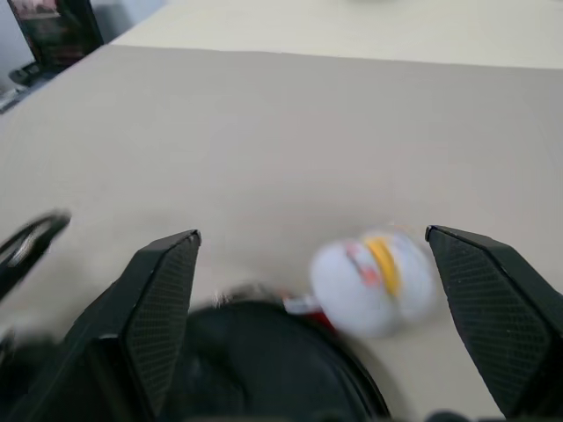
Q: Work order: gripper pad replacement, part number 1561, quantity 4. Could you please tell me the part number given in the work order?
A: Part number 1561
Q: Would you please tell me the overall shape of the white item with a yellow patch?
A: Roughly round, like a ball
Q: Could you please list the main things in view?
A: Gripper fingers, a pale tabletop, a white rounded item with a yellow patch, and a dark rounded object
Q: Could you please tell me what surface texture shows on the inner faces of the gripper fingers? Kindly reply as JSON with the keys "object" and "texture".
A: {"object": "gripper fingers", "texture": "fine ridges"}
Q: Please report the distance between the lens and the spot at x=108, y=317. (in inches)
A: 2.4
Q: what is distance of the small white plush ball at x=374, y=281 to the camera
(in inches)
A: 7.3
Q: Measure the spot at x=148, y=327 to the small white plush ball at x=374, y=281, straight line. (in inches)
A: 5.6
